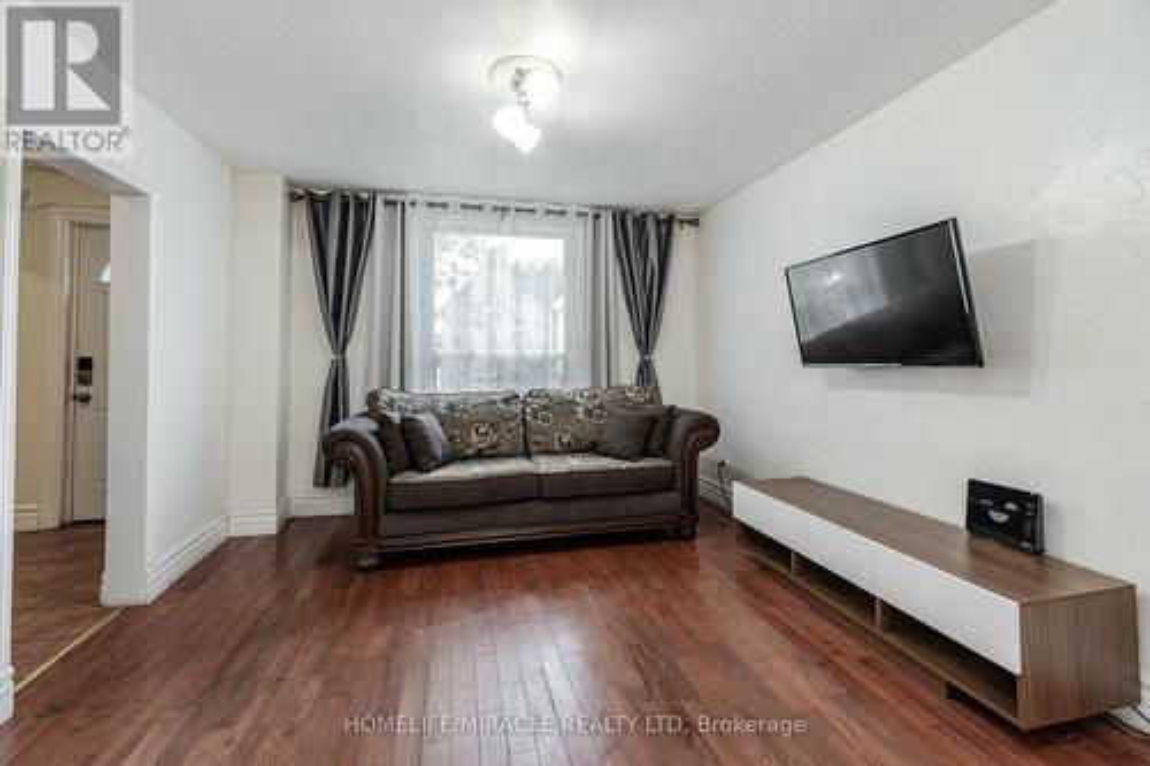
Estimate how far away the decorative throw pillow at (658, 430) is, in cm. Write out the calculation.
Edges: (660, 404), (658, 457)
Physical size ≈ 35.6 cm
Apparent size = √((660 - 658)² + (457 - 404)²) = 53 px
Focal length ≈ 530 px
Distance = focal length × physical size / apparent size = 530 × 35.6 / 53 = 356.0 cm
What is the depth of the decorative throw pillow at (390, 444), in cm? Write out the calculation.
Edges: (383, 412), (402, 472)
Physical size ≈ 36.8 cm
Apparent size = √((402 - 383)² + (472 - 412)²) = 63 px
Distance = focal length × physical size / apparent size = 530 × 36.8 / 63 = 309.6 cm
